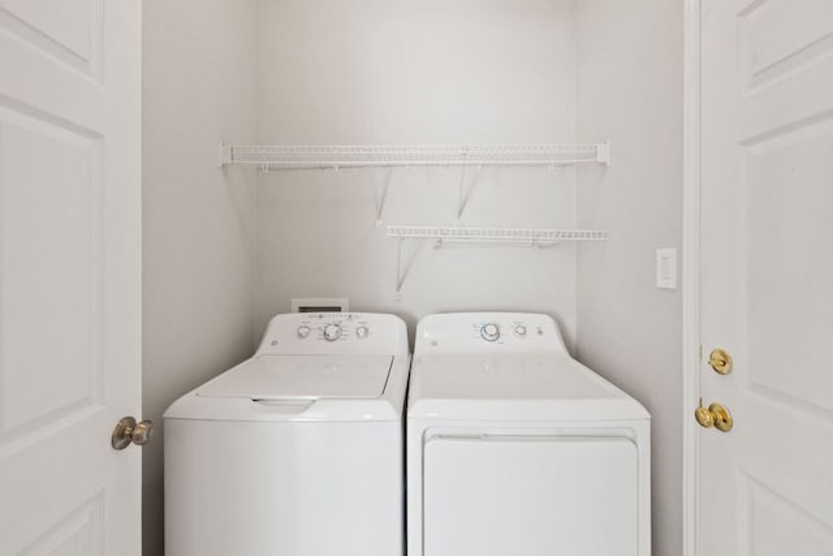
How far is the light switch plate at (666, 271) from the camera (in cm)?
113.1
